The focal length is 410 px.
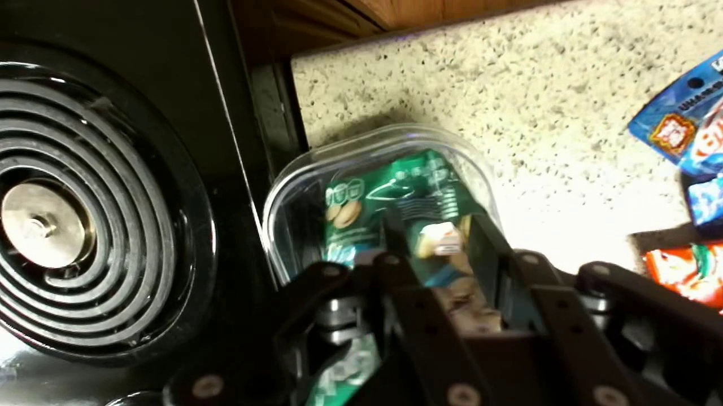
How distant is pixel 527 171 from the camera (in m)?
0.274

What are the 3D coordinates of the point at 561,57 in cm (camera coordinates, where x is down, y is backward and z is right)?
(-8.9, -25.0, 11.9)

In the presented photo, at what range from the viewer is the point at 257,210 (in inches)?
10.05

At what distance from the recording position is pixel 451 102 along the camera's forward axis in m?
0.268

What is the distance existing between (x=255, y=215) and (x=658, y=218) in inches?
10.18

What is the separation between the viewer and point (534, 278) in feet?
0.390

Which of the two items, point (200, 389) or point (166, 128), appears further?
point (166, 128)

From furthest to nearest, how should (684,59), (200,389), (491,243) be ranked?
1. (684,59)
2. (491,243)
3. (200,389)

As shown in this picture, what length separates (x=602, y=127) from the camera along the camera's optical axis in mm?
258

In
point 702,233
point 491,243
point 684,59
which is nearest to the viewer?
point 491,243

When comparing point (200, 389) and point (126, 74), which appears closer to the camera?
point (200, 389)

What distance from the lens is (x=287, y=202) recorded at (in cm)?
23.6

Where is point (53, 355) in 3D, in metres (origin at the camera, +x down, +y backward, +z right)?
(0.117, -0.318, -0.238)

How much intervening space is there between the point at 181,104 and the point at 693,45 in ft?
0.976

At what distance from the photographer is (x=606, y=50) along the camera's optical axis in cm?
24.5

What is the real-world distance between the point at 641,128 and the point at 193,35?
0.267 meters

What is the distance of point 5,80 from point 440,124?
26.6 cm

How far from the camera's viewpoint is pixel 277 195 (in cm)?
23.1

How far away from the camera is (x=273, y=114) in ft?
0.836

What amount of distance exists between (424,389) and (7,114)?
1.013ft

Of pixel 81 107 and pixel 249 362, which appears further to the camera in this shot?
pixel 81 107

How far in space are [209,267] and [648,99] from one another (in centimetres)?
29.5

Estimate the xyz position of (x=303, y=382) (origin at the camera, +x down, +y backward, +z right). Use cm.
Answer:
(4.3, -10.0, -1.5)
